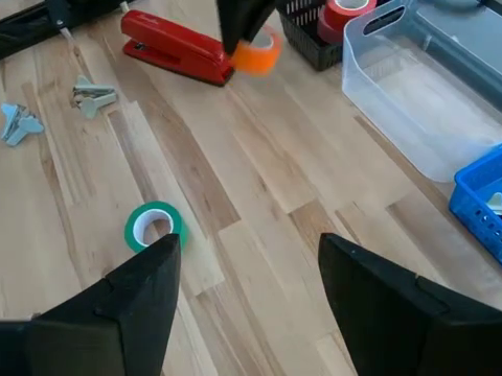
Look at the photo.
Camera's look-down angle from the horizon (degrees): 63 deg
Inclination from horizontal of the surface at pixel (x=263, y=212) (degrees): 0 deg
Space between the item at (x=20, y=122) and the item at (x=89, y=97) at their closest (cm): 5.7 centimetres
